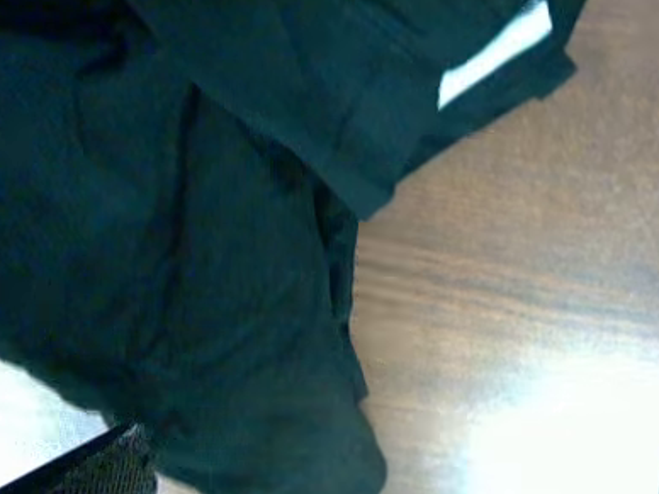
Could you work out the distance between point (603, 479) and the shorts at (209, 291)? Use inches.
=> 10.6
For this image, is the shorts at (209, 291) less than 6 inches away from the camera?
=> no
Under 7 inches from the camera, point (129, 68)?
=> no
Work out how far point (411, 258) is from the camera's viewpoint. Use inches.
=> 13.3
